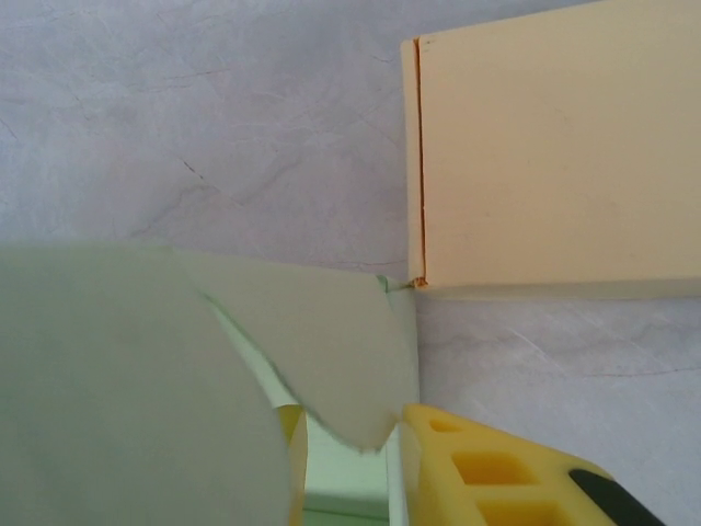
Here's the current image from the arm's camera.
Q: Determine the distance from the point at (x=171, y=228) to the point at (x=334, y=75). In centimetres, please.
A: about 12.5 centimetres
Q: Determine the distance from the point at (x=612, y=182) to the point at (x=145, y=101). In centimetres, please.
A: about 25.7 centimetres
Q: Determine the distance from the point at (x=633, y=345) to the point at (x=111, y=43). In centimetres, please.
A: about 34.1 centimetres
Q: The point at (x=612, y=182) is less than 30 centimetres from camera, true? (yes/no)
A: yes
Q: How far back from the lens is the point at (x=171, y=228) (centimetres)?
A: about 24.5 centimetres
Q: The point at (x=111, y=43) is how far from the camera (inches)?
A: about 11.0 inches
